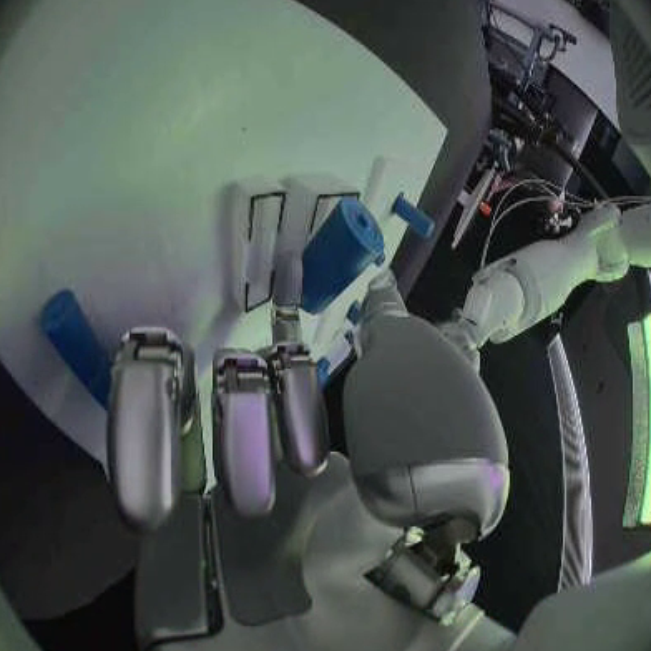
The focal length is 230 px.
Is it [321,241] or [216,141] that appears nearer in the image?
[216,141]

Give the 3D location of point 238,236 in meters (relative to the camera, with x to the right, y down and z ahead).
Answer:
(-0.041, -0.034, 0.097)

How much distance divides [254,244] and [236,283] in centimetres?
2.5

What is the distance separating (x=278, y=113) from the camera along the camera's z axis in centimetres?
8.1

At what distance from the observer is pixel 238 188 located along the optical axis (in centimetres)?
8.7

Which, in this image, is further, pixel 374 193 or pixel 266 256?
pixel 374 193

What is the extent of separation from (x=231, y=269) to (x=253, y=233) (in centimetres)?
2.6

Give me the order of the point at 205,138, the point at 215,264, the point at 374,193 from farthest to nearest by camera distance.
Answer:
the point at 374,193, the point at 215,264, the point at 205,138

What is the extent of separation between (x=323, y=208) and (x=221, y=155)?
5.5 centimetres

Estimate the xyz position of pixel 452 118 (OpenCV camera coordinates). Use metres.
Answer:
(0.168, -0.219, 0.218)

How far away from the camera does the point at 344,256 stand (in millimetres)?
110

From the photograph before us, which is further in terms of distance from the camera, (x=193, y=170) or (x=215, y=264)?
(x=215, y=264)

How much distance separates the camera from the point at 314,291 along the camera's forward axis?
0.421 ft

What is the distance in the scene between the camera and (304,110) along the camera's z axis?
88mm

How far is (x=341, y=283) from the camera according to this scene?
0.399ft

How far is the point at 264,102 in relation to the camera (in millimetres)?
73

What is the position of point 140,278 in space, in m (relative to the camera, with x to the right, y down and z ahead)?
(-0.076, -0.016, 0.072)

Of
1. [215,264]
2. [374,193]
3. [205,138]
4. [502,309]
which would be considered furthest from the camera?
[502,309]

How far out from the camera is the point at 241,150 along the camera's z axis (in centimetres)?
7.9

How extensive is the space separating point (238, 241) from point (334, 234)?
0.05m

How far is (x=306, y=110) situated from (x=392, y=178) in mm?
117

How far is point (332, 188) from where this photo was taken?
0.364 feet

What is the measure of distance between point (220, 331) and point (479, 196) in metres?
1.65
